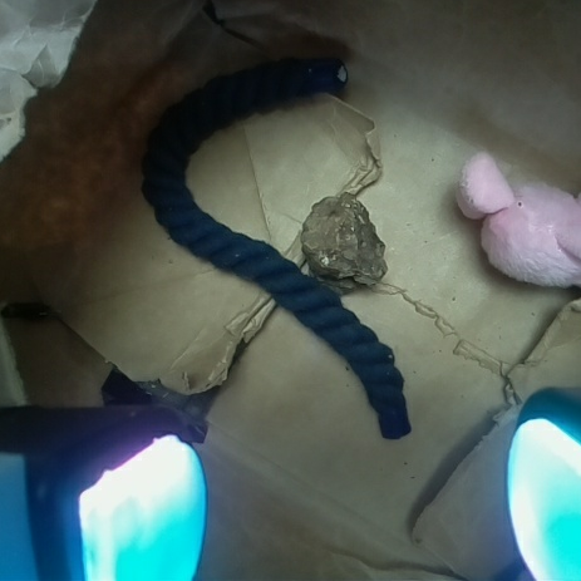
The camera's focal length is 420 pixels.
Q: Do you think the rock or the pink bunny is closer to the camera?
A: the pink bunny
Q: width of the rock?
A: approximately 3.0 cm
Q: What's the as-the-crow-flies distance from the pink bunny near column 565, row 236 to the rock near column 343, row 240?
A: approximately 7.6 cm
